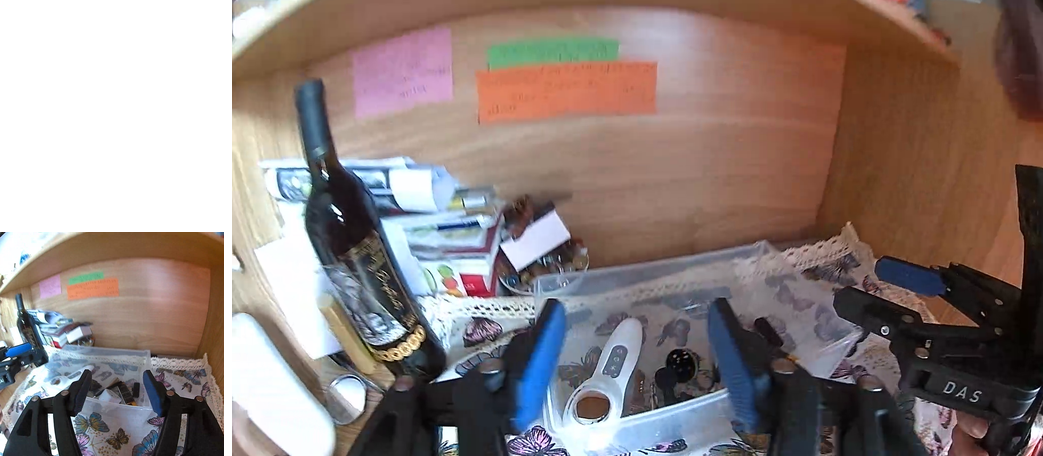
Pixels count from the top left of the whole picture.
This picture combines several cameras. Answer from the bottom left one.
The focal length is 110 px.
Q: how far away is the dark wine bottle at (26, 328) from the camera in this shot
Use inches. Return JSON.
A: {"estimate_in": 10.7}
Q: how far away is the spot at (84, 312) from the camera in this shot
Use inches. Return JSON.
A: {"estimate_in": 15.2}
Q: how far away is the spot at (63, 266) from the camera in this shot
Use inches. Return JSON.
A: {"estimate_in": 10.9}
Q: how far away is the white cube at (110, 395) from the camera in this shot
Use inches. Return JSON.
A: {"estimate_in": 7.5}
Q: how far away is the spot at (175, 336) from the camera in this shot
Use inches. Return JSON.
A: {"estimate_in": 12.9}
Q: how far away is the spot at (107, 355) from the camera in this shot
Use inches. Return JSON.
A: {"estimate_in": 13.5}
